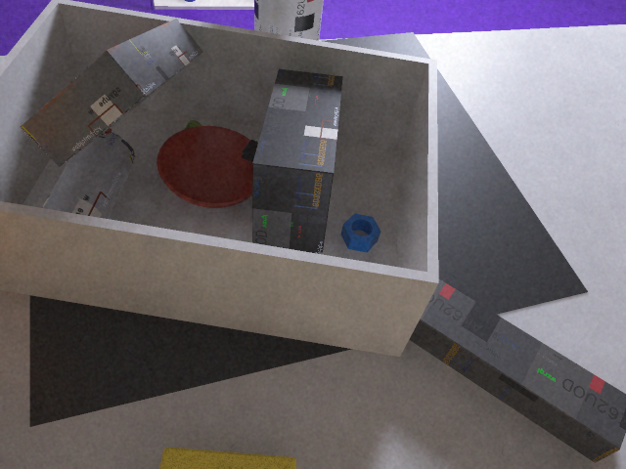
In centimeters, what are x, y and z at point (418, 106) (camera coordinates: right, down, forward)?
(10.6, -12.9, 55.0)

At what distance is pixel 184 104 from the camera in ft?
1.996

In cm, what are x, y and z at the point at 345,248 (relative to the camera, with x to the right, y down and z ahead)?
(3.2, 1.4, 52.9)

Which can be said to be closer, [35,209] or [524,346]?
[35,209]

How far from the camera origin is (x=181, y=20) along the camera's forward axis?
0.531 meters

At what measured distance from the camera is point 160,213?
0.534 m

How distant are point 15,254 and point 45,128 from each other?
10.0cm

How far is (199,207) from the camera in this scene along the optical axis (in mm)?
543

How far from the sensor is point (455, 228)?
0.562m

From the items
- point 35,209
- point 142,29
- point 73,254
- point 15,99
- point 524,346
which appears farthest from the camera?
point 142,29

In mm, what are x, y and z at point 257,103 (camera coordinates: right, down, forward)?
(-60, -143, 593)

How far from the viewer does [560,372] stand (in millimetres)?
432

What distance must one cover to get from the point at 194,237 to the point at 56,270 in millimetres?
134

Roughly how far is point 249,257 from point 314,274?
47mm

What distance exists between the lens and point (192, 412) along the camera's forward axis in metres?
0.425

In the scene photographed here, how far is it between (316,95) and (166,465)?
0.336m

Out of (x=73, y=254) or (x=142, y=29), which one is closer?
(x=73, y=254)

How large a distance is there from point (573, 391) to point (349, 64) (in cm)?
35.4

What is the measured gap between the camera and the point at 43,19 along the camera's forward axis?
511 mm

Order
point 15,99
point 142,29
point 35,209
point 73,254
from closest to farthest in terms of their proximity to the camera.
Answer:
point 35,209, point 73,254, point 15,99, point 142,29

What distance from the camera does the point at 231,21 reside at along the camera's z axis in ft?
7.521

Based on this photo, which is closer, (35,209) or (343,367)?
(35,209)

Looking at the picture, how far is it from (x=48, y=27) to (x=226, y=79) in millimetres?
173
